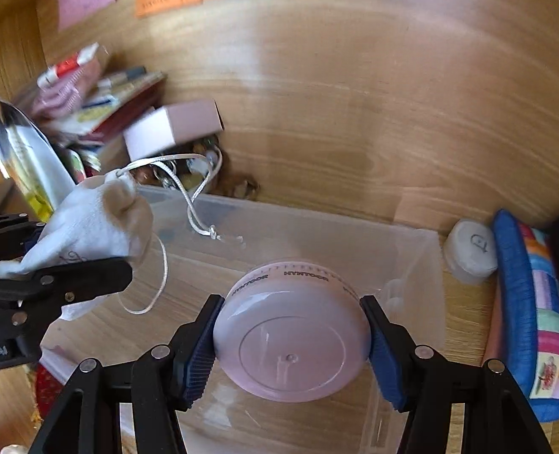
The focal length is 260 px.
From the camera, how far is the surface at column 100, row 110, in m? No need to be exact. About 0.18 metres.
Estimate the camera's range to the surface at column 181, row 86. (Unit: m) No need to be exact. About 0.23 metres.
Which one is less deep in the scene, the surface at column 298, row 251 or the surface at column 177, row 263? The surface at column 298, row 251.
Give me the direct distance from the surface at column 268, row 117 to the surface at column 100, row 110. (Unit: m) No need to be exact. About 0.16 metres.
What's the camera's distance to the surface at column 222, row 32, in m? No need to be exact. About 0.18 metres.
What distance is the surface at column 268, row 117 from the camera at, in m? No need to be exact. About 0.23 metres.
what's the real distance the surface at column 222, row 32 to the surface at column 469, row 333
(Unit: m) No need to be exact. About 0.35 metres.
